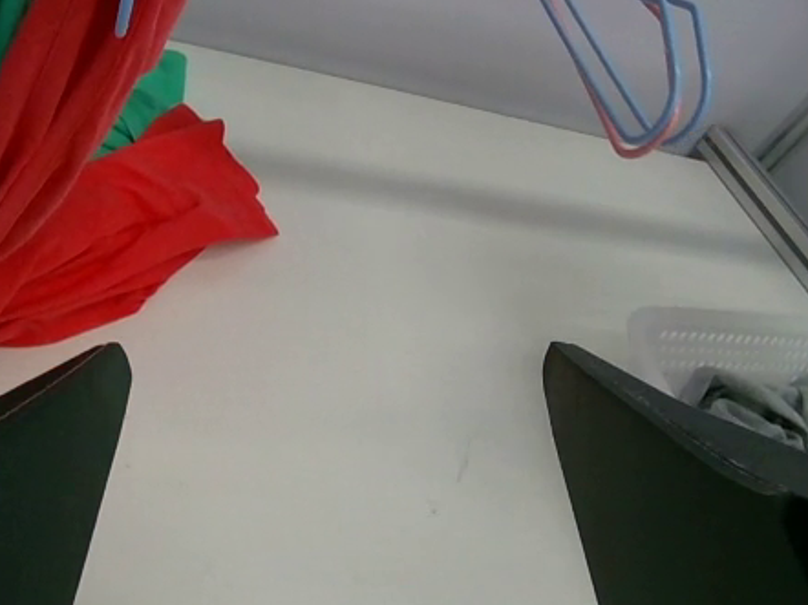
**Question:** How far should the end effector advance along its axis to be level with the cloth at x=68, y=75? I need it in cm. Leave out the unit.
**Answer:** 15

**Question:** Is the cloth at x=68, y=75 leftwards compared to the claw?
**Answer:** Yes.

